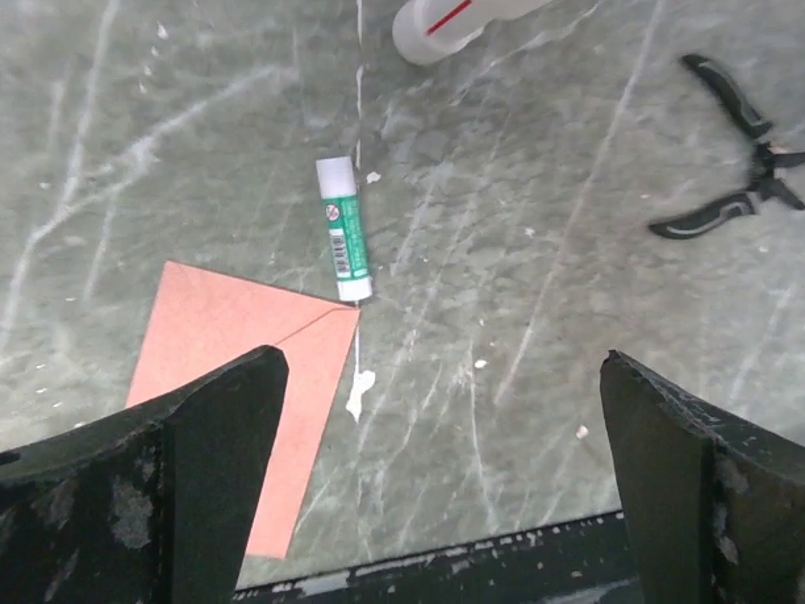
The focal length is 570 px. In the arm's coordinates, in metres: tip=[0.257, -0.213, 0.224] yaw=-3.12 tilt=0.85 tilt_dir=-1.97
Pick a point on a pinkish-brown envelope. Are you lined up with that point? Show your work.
Pinkish-brown envelope: pixel (221, 315)
Where the gripper would land if lowered vertically: (309, 278)
Gap right in the picture ≈ -0.048 m
Gap up in the picture ≈ -0.019 m
Picture right, in the arm's axes = (cos(yaw), sin(yaw)) = (cos(-3.12), sin(-3.12)) = (-1.000, -0.022)
Picture up, in the arm's axes = (-sin(yaw), cos(yaw)) = (0.022, -1.000)
Move = gap right × picture right + gap up × picture up = -0.048 × (-1.000, -0.022) + (-0.019) × (0.022, -1.000) = (0.048, 0.020) m
Target = tip + move = (0.257, -0.213) + (0.048, 0.020) = (0.305, -0.193) m
Distance to move = √(0.048² + 0.020²) = 0.052 m
Lined up (within 0.02 m)? 0.052 ≥ 0.02, so no
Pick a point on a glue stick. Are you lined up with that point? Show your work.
Glue stick: pixel (333, 169)
Where the gripper would land if lowered vertically: (309, 278)
Gap right in the picture ≈ 0.013 m
Gap up in the picture ≈ 0.064 m
Picture right, in the arm's axes = (cos(yaw), sin(yaw)) = (cos(-3.12), sin(-3.12)) = (-1.000, -0.022)
Picture up, in the arm's axes = (-sin(yaw), cos(yaw)) = (0.022, -1.000)
Move = gap right × picture right + gap up × picture up = 0.013 × (-1.000, -0.022) + 0.064 × (0.022, -1.000) = (-0.012, -0.064) m
Target = tip + move = (0.257, -0.213) + (-0.012, -0.064) = (0.245, -0.277) m
Distance to move = √((-0.012)² + (-0.064)²) = 0.065 m
Lined up (within 0.02 m)? 0.065 ≥ 0.02, so no
